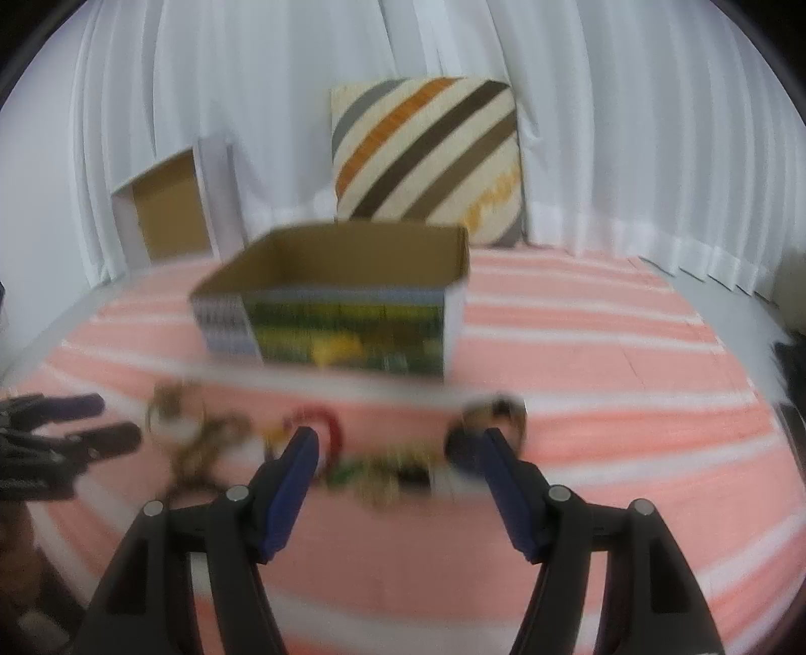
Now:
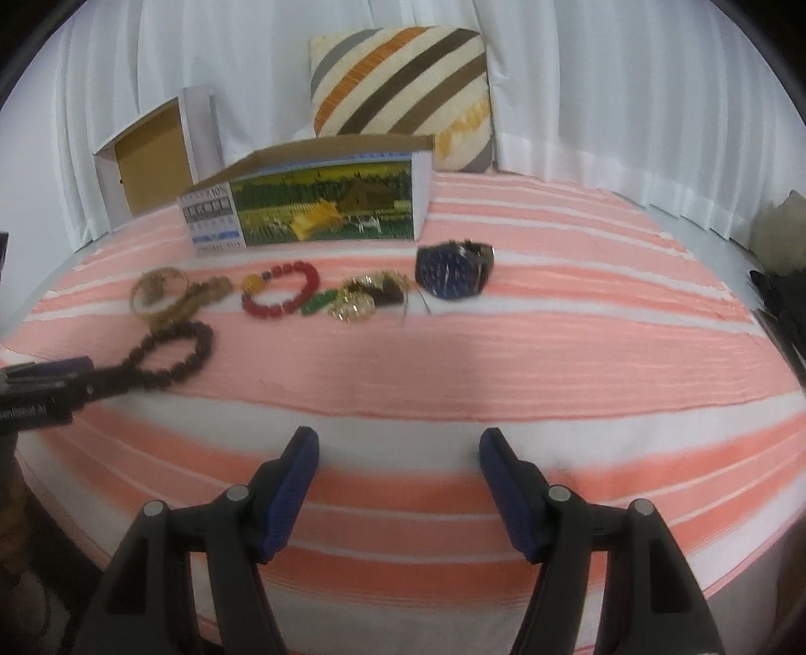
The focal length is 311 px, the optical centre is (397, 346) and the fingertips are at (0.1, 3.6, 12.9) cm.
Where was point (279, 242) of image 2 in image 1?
[299, 364]
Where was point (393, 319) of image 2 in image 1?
[418, 507]
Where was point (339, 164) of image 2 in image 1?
[363, 300]
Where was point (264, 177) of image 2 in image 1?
[279, 302]
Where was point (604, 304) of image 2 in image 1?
[629, 462]
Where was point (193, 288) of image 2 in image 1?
[212, 423]
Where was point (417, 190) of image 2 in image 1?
[449, 331]
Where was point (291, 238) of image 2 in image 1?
[312, 365]
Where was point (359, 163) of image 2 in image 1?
[386, 302]
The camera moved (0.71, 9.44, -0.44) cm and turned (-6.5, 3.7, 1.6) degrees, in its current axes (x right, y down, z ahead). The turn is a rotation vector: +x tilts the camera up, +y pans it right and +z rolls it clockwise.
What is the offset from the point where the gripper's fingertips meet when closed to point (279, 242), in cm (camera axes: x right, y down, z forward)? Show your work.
Match in image 1: (299, 364)
Lens distortion: too large to triangulate
Estimated depth ≈ 28.7 cm
Right of the camera ≈ -12.1 cm
Down from the camera ≈ -10.6 cm
Offset = (right, down, depth) - fingertips = (-12.1, -10.6, 28.7) - (0.1, 3.6, 12.9) = (-12.2, -14.2, 15.8) cm
Between the fingers? no
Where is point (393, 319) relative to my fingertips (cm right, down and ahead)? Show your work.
Match in image 1: (418, 507)
Lens distortion: too large to triangulate
Estimated depth ≈ 18.9 cm
Right of the camera = (x - centre x) × depth / focal length = (393 - 397) × 18.9 / 311 = -0.2 cm
Down from the camera = (y - centre y) × depth / focal length = (319 - 346) × 18.9 / 311 = -1.6 cm
Offset = (right, down, depth) - fingertips = (-0.2, -1.6, 18.9) - (0.1, 3.6, 12.9) = (-0.3, -5.2, 6.0) cm
Between the fingers? no
